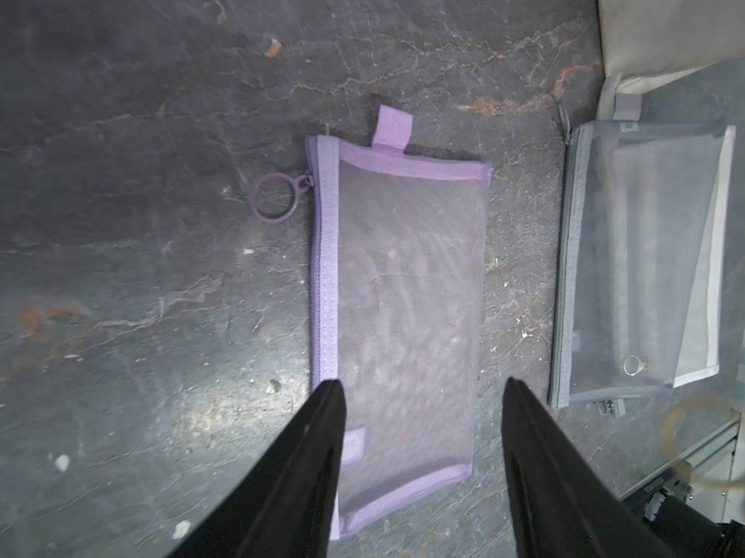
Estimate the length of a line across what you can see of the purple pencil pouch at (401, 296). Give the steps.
Physical size ≈ 24.0 cm
Opposite edges: (397, 110), (407, 502)
Size in the image = √((407 − 397)² + (502 − 110)²) = 392 px
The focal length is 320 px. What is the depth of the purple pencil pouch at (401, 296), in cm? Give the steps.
Depth = focal length × physical size / size in the image = 320 × 24.0 / 392 = 19.6 cm
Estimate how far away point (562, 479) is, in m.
0.06
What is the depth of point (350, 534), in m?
0.20
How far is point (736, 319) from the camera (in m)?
0.51
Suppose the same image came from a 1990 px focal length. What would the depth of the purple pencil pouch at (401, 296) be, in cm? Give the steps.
Depth = focal length × physical size / size in the image = 1990 × 24.0 / 392 = 121.8 cm
